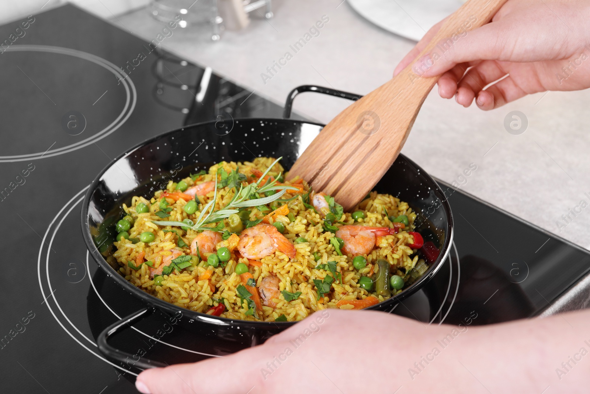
Question: From where this photo was taken, how far away is the rosemary sprig seen at x=236, y=202? I need it in cm. Say it as you would aloud.
Answer: Forty-nine centimetres.

Question: Is the cooked shrimp seen at x=264, y=242 nearer than 90 centimetres to the camera or not? (Y/N)
Answer: Y.

Question: Please report the distance between the lens and the surface at x=415, y=267. I need it in cm. Say it as you would aloud.
Answer: Forty-nine centimetres.

Question: please estimate depth for the green bean seen at x=383, y=278
I need it in cm. Say it as you would aloud.
Answer: Forty-seven centimetres.

Question: Is the sliced carrot seen at x=359, y=302 less than 23 centimetres out from the lens? (Y/N)
Answer: N.

Question: How much distance separates the camera from the surface at x=326, y=281? I need it in cm. Say it as you would aloud.
Answer: Forty-six centimetres.

